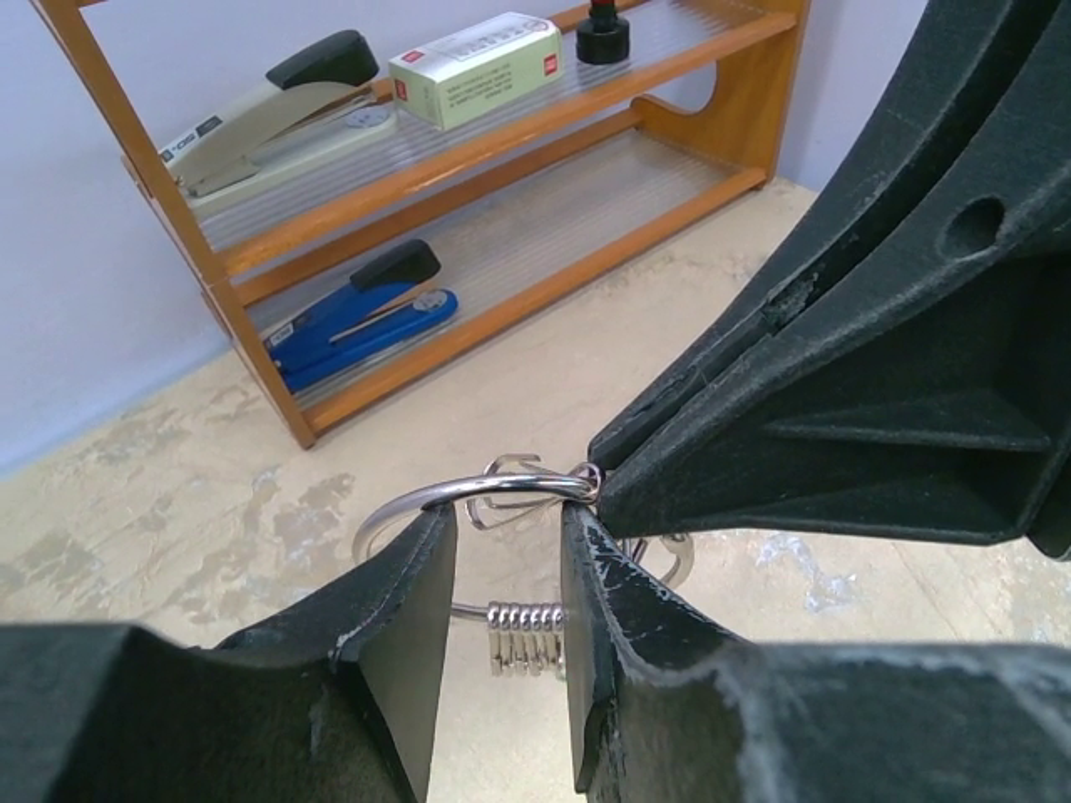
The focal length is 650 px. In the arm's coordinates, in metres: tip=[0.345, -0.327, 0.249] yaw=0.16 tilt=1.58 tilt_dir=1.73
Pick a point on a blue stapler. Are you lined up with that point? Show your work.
Blue stapler: pixel (355, 322)
Where the gripper would land if lowered straight down: (507, 516)
Gap right in the image ≈ -0.150 m
Gap up in the image ≈ 0.303 m
Image right, in the arm's axes = (cos(yaw), sin(yaw)) = (cos(0.16), sin(0.16)) = (0.987, 0.159)
Image up, in the arm's axes = (-sin(yaw), cos(yaw)) = (-0.159, 0.987)
Move = gap right × image right + gap up × image up = -0.150 × (0.987, 0.159) + 0.303 × (-0.159, 0.987) = (-0.196, 0.275) m
Goal = tip + move = (0.345, -0.327) + (-0.196, 0.275) = (0.149, -0.052) m
Length of the move = √((-0.196)² + 0.275²) = 0.338 m
Lined up (within 0.02 m)? 0.338 ≥ 0.02, so no
